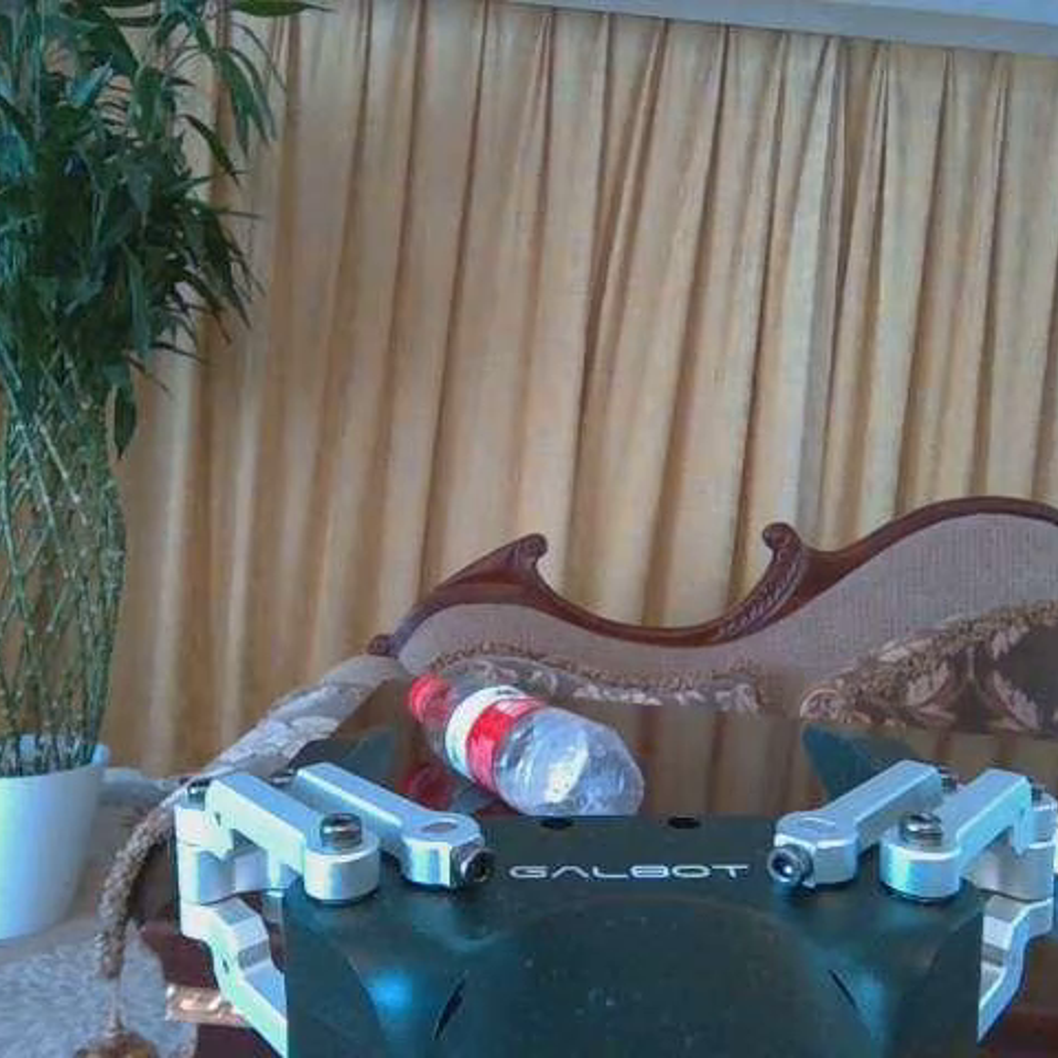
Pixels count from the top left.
[request] Who's farther from the camera here, the bottle or the potted plant?
[reply] the potted plant
[request] gripper aperture needed for the bottle? A rough figure will do.
[reply] 2 inches
